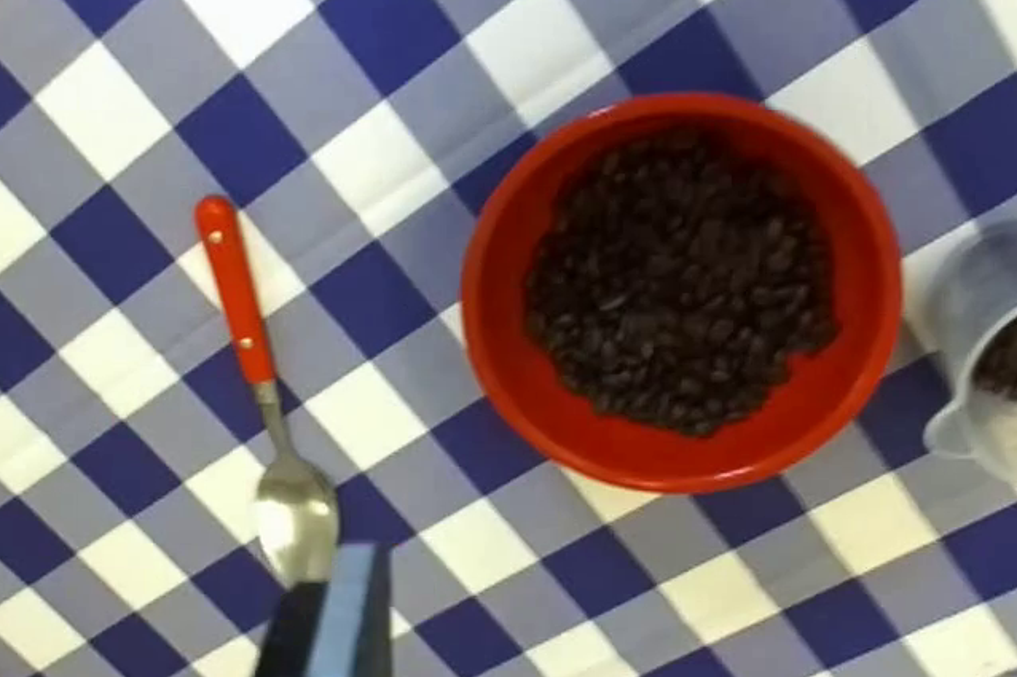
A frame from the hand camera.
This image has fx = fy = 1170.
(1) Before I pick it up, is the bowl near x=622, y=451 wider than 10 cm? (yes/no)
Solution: yes
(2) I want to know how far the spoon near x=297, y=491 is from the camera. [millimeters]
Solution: 559 mm
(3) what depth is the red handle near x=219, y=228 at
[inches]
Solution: 19.4 in
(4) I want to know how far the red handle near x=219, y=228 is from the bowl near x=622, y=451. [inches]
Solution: 7.6 in
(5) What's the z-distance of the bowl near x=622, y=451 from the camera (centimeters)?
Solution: 47.8 cm
